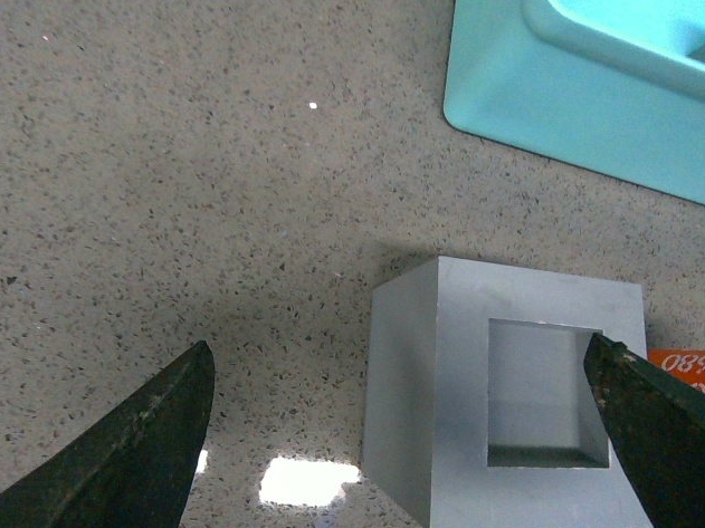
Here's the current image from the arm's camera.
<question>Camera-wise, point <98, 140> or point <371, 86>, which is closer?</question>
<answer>point <98, 140></answer>
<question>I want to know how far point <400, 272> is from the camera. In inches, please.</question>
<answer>9 inches</answer>
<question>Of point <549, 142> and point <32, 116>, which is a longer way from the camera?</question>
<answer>point <549, 142></answer>
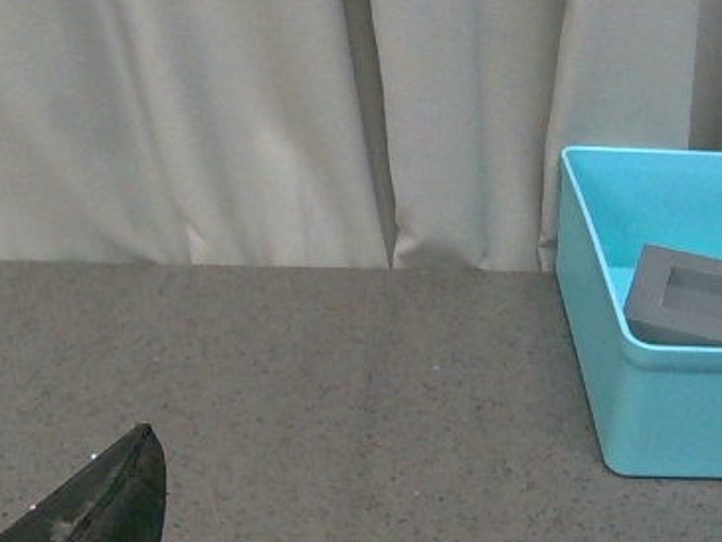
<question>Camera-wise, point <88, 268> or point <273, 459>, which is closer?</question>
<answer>point <273, 459></answer>
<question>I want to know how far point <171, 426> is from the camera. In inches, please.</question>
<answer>19 inches</answer>
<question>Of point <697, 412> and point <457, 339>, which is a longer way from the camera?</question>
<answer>point <457, 339></answer>
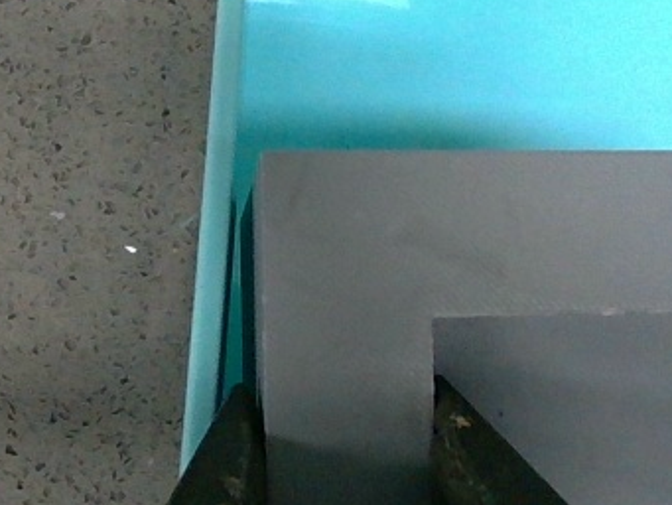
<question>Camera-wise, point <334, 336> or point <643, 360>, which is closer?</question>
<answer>point <334, 336></answer>
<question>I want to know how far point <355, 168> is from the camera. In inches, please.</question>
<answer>4 inches</answer>
